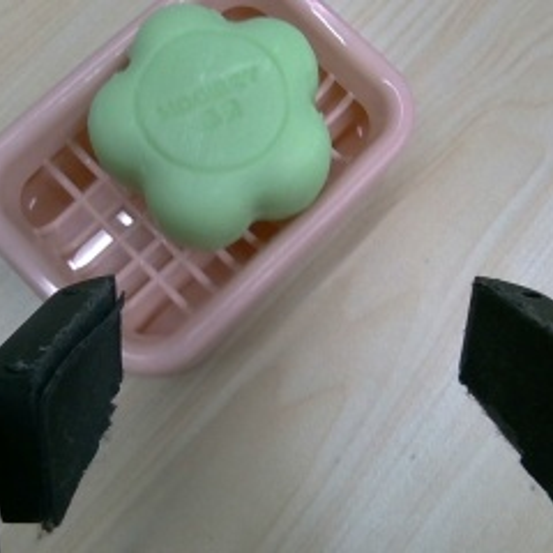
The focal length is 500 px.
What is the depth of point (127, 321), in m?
0.156
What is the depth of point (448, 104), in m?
0.185
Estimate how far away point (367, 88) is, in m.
0.158
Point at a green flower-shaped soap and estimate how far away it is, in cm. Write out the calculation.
Location: (210, 137)
Edges: (139, 32), (302, 208)
Size in the image = sqrt((302 - 139)^2 + (208 - 32)^2) = 240 px
True size ≈ 6.3 cm
Depth = focal length * true size / size in the image = 500 * 6.3 / 240 = 13.1 cm
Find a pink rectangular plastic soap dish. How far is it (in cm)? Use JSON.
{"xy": [63, 224], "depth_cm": 15.7}
